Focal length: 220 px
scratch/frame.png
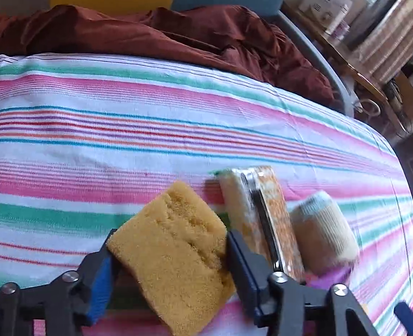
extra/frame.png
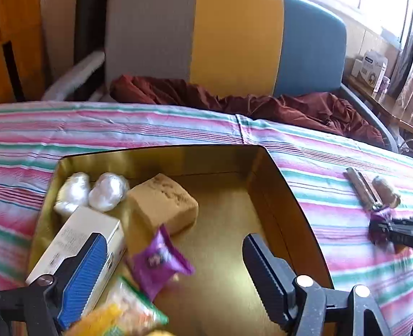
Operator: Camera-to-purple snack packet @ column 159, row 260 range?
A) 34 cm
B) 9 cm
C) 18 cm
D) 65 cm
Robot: C
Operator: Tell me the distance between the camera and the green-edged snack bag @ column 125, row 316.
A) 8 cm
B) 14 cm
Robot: B
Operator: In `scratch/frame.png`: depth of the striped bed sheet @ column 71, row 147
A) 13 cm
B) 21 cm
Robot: A
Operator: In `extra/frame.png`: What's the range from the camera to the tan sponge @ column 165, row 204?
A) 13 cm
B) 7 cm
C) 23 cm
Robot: C
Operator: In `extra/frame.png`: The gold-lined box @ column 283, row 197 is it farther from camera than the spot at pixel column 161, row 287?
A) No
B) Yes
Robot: B
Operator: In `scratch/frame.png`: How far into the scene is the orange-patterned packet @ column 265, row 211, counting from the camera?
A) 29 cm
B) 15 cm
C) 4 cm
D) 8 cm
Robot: B
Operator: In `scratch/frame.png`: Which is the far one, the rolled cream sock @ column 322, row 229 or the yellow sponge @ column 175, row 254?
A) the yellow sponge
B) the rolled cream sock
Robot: B
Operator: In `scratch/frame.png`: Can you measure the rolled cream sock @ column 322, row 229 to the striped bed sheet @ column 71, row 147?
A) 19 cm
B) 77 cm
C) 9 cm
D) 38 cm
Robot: A
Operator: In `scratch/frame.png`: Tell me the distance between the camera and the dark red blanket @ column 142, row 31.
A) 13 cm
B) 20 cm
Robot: B
